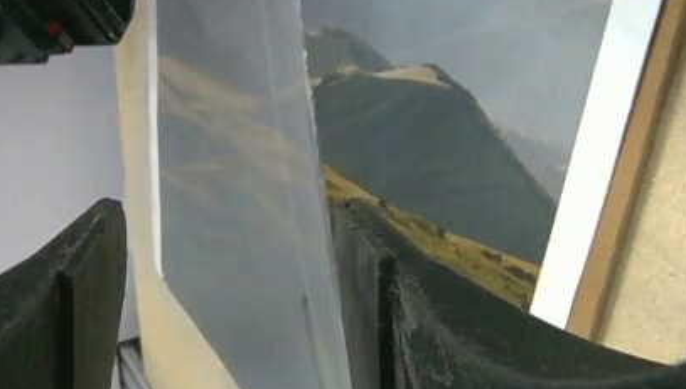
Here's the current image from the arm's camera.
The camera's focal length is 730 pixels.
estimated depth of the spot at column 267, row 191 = 35 cm
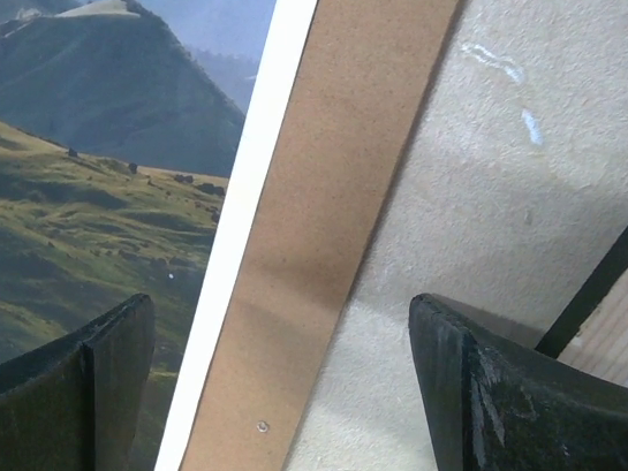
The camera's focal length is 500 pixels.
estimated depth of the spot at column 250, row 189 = 16 cm
